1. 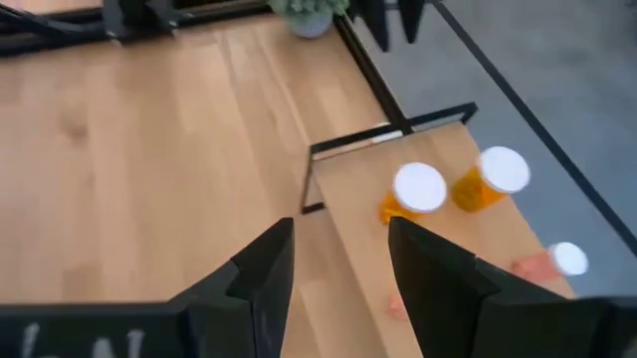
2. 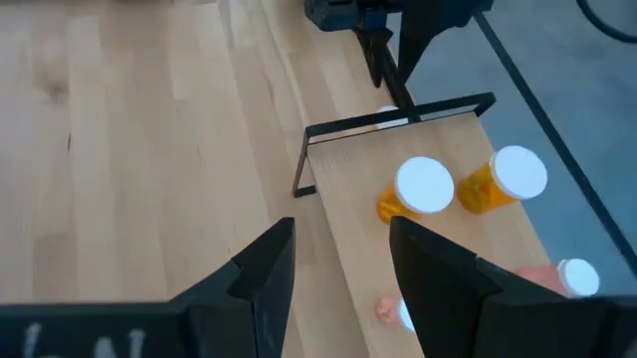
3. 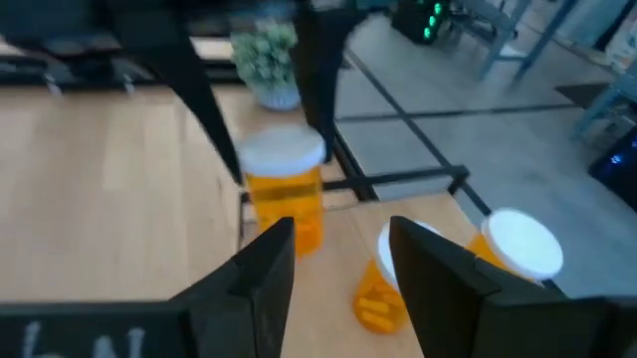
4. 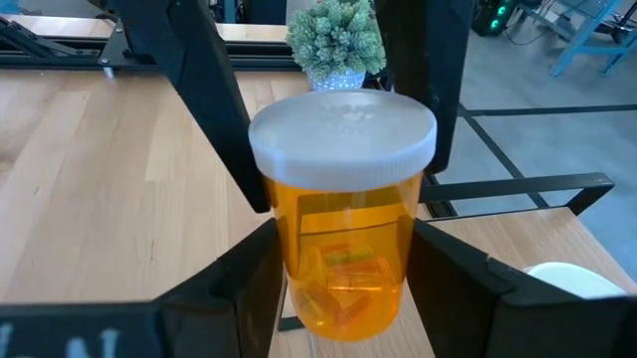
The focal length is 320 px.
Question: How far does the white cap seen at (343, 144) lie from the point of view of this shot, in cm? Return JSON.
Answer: {"answer_cm": 7.6}

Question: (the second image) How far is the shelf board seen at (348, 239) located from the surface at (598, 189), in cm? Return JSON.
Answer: {"answer_cm": 172.9}

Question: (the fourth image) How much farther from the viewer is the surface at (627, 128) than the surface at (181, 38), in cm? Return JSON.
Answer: {"answer_cm": 214.1}

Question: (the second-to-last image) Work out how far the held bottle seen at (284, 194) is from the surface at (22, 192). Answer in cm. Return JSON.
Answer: {"answer_cm": 39.7}

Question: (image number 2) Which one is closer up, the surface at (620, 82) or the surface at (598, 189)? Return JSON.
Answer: {"answer": "surface at (598, 189)"}

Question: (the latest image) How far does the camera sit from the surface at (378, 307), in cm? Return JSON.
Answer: {"answer_cm": 9.8}

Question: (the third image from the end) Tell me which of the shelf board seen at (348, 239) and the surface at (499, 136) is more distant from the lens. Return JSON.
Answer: {"answer": "surface at (499, 136)"}

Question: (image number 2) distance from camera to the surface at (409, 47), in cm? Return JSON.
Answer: {"answer_cm": 34.6}

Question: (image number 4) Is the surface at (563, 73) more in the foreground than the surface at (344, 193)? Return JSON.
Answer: {"answer": false}

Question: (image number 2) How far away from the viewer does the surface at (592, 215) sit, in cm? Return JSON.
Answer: {"answer_cm": 140.6}

